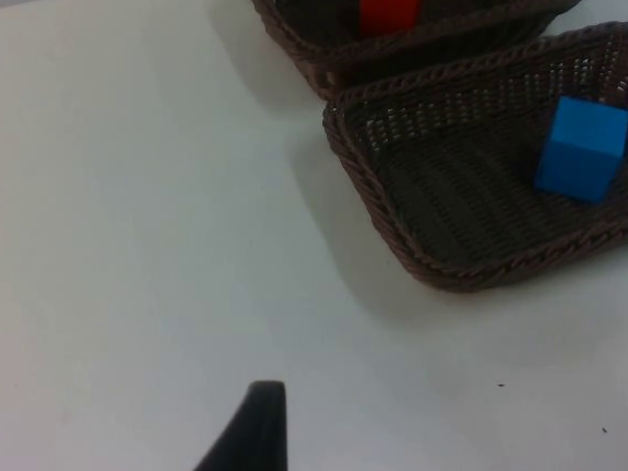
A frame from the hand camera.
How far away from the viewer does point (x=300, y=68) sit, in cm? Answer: 58.2 centimetres
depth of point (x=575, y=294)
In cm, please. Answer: 46.7 centimetres
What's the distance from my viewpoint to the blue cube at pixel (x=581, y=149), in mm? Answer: 469 millimetres
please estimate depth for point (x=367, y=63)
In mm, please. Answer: 535 millimetres
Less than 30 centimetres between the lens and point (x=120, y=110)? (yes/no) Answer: no
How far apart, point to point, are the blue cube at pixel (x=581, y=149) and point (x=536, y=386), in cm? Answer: 16.7 centimetres
